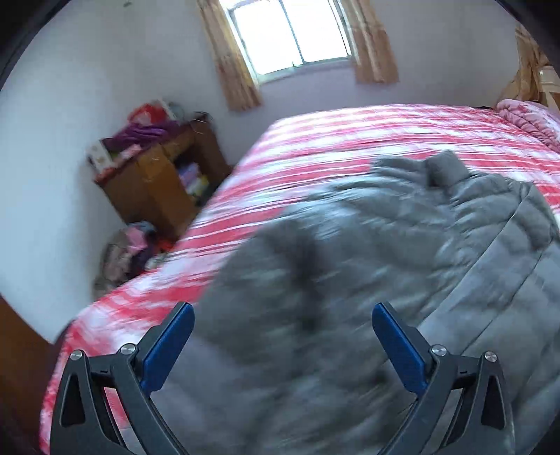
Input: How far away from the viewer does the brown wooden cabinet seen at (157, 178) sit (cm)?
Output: about 120.8 centimetres
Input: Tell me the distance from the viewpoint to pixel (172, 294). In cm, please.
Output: about 29.7 centimetres
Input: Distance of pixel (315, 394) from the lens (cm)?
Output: about 13.0 centimetres
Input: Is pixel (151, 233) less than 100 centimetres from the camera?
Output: no
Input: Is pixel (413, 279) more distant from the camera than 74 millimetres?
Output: yes
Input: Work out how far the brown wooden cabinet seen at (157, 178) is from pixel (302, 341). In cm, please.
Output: about 142.0 centimetres
